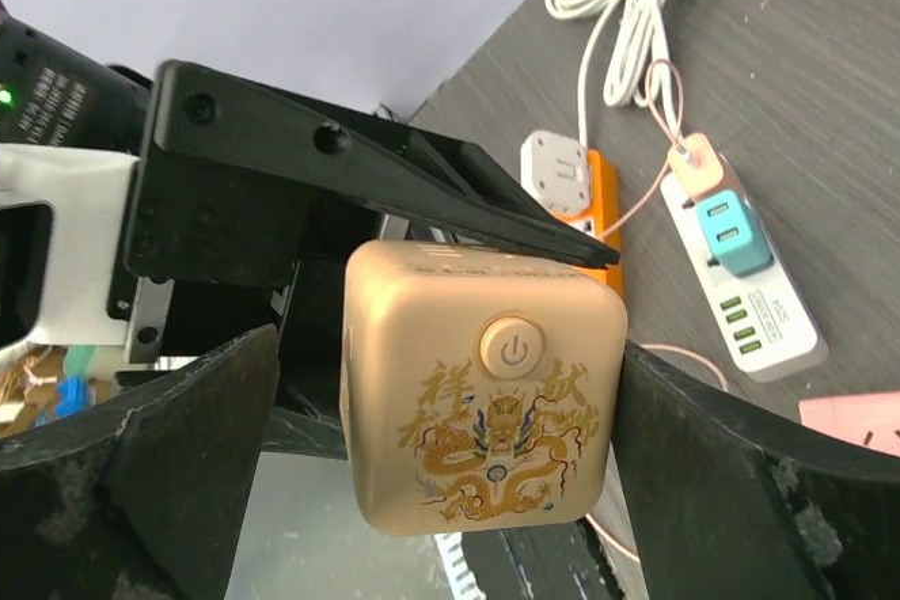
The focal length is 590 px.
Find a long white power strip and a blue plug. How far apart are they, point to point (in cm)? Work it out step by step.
Long white power strip: pixel (775, 345), depth ≈ 35.1 cm
Blue plug: pixel (736, 240), depth ≈ 34.1 cm
Offset in the image plane ≈ 6.9 cm
Depth offset = 35.1 − 34.1 = 1.0 cm
Straight-line distance = √(offset in the image plane² + depth offset²) = √(6.9² + 1.0²) = 7.0 cm
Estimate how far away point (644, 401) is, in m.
0.114
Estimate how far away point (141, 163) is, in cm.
15.6
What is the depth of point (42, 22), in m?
0.584
